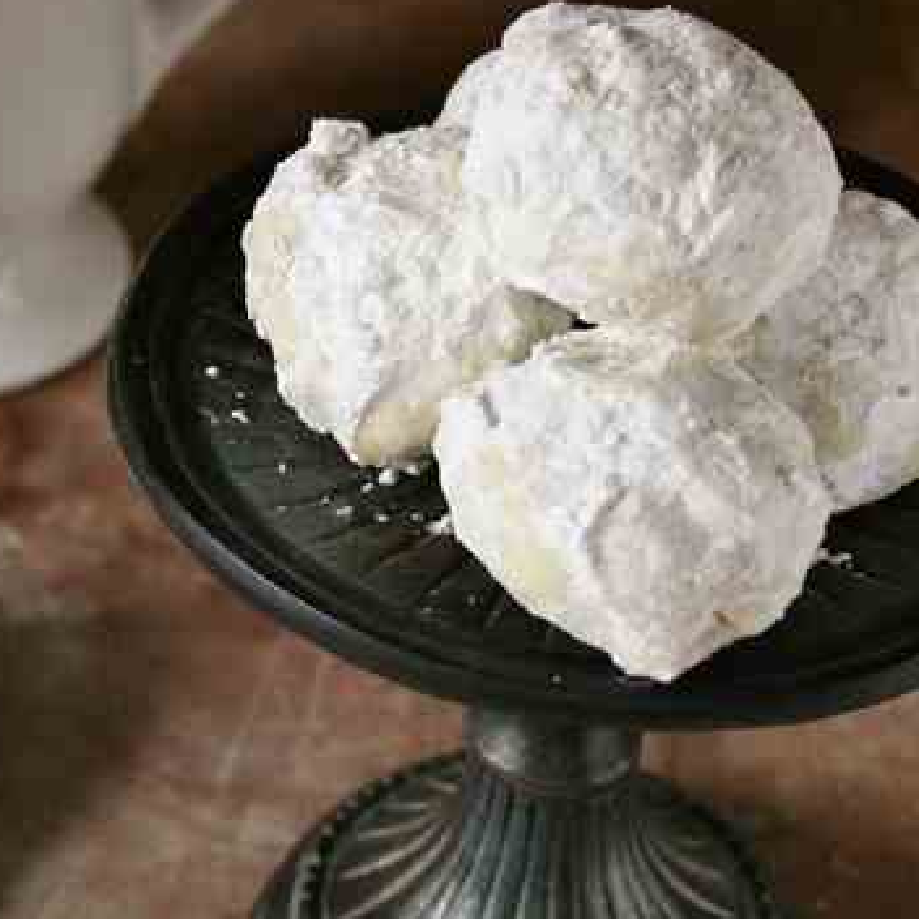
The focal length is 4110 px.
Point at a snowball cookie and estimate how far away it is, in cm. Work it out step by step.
Location: (633, 494)
Edges: (445, 416), (810, 562)
Size in the image = √((810 − 445)² + (562 − 416)²) = 393 px
Actual size ≈ 4.7 cm
Depth = focal length × actual size / size in the image = 4110 × 4.7 / 393 = 49.2 cm
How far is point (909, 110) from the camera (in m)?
0.71
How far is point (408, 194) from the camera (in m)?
0.51
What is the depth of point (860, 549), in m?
0.50
